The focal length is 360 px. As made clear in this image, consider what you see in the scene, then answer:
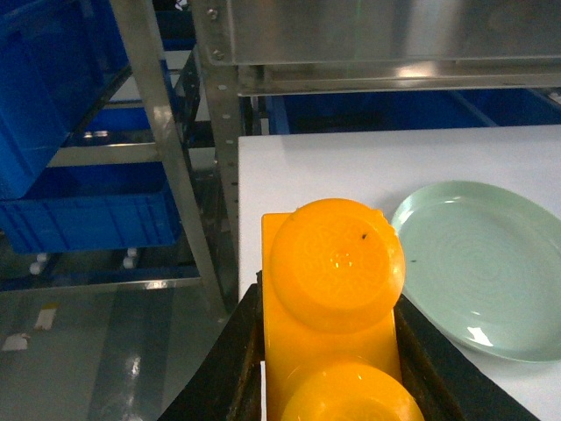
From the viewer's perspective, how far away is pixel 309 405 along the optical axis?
0.212 feet

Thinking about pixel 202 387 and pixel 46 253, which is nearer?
pixel 202 387

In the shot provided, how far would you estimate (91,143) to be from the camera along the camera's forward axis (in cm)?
54.2

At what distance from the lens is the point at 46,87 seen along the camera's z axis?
467mm

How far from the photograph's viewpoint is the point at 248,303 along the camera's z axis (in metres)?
0.08

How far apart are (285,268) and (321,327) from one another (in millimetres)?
14

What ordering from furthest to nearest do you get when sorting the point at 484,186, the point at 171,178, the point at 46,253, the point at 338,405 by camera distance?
the point at 46,253 → the point at 171,178 → the point at 484,186 → the point at 338,405

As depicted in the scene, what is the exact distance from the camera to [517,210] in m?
0.37

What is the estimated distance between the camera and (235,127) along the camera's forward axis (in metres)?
0.48

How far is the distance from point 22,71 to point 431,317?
0.51 metres

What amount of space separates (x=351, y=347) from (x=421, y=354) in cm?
1.5

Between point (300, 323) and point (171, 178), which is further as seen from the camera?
point (171, 178)

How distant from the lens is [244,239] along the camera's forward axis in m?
0.34

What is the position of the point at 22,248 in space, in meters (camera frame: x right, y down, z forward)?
(-0.633, 0.074, 0.845)

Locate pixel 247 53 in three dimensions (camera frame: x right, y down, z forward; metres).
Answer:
(-0.039, -0.160, 0.344)

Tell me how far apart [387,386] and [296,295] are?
0.93 inches

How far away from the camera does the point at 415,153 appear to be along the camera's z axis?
431mm

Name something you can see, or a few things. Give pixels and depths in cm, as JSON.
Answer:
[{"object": "yellow block", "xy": [334, 306], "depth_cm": 7.0}]
